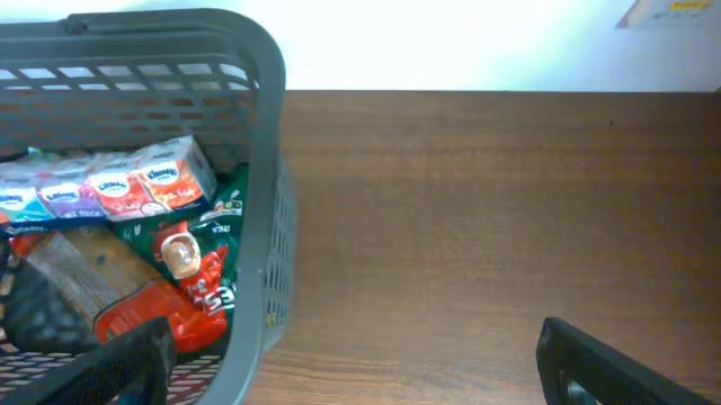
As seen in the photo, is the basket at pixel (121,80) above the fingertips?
yes
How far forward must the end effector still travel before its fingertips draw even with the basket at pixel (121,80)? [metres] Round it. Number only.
0.28
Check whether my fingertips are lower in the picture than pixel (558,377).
no
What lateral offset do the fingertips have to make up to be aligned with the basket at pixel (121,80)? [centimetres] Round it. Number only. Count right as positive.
-22
